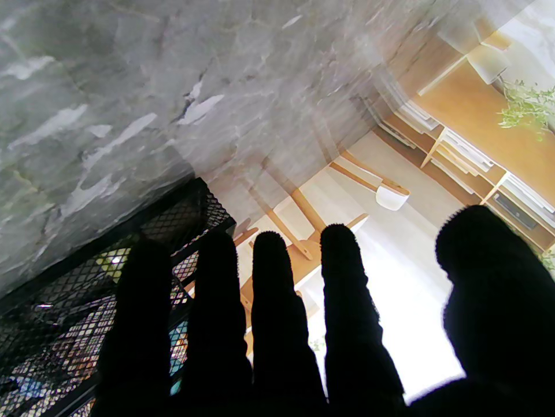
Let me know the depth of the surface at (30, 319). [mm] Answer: 188 mm
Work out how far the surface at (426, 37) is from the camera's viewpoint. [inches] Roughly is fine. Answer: 13 in
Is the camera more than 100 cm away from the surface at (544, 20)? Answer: No
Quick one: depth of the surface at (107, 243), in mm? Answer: 196 mm
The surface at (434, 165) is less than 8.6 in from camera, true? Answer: No
